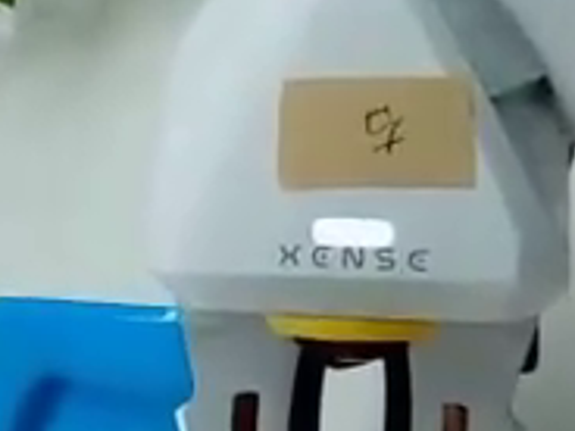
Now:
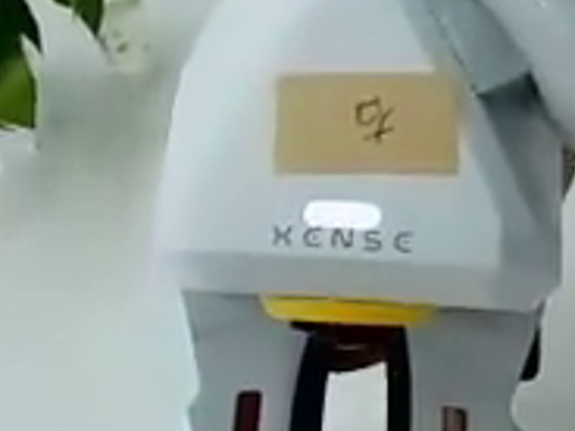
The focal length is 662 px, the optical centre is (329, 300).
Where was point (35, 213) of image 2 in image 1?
[0, 85]
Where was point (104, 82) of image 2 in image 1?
out of view
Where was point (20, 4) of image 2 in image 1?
out of view
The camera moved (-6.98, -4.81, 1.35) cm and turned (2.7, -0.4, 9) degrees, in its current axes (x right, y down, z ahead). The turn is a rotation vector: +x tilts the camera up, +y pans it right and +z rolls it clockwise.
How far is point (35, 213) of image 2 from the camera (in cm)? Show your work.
Match in image 1: (0, 85)
Lens distortion: too large to triangulate
Depth by eye ≈ 52.5 cm
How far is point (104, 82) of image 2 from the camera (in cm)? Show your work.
Match in image 1: out of view, so can't triangulate
Depth by eye ≈ 70.9 cm
